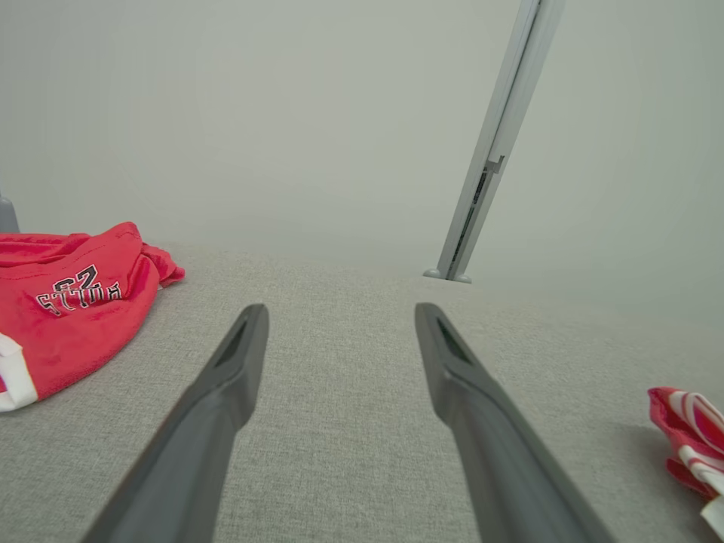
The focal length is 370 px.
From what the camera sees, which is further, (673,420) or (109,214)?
(109,214)

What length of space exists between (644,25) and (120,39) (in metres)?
0.936

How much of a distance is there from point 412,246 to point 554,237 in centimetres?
31.3

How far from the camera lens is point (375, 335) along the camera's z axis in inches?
13.08

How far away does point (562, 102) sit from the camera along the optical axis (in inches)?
27.96

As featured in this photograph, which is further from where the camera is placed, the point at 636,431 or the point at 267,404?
the point at 636,431

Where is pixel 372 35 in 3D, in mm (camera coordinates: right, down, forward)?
(20, -418, 662)

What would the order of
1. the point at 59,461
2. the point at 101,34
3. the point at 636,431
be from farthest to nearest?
the point at 101,34 → the point at 636,431 → the point at 59,461

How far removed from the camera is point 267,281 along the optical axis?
15.54 inches

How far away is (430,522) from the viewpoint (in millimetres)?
192

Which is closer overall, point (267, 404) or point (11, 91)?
point (267, 404)

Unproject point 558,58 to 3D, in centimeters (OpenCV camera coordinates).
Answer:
(35.4, -38.5, 67.7)

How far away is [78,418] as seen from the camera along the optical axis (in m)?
0.206

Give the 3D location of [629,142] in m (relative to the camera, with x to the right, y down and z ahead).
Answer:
(0.530, -0.256, 0.741)

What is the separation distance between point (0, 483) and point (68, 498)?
1.45 inches

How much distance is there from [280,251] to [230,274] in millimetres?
441

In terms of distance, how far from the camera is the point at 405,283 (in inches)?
17.87

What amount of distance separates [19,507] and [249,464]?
0.358 ft

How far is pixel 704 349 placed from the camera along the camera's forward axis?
0.454 meters

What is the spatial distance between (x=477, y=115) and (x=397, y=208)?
234 mm

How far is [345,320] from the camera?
348mm

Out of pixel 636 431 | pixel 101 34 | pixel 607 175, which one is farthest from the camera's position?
pixel 607 175

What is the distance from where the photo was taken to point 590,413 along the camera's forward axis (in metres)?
0.289
